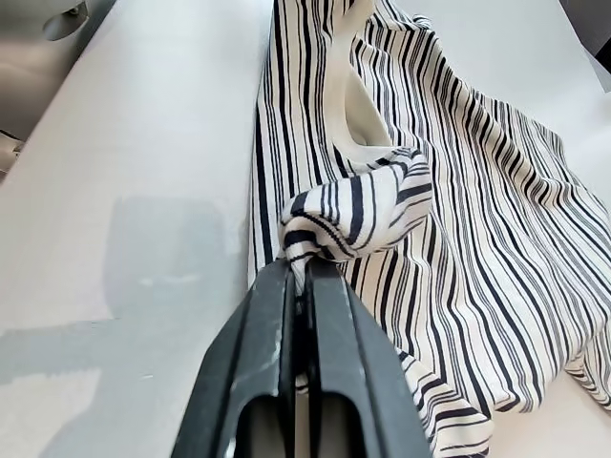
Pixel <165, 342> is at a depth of 4.8 inches.
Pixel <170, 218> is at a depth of 5.6 inches.
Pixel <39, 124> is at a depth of 5.4 inches.
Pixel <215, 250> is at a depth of 5.7 inches.
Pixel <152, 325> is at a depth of 4.8 inches.
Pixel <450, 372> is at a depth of 5.9 inches.
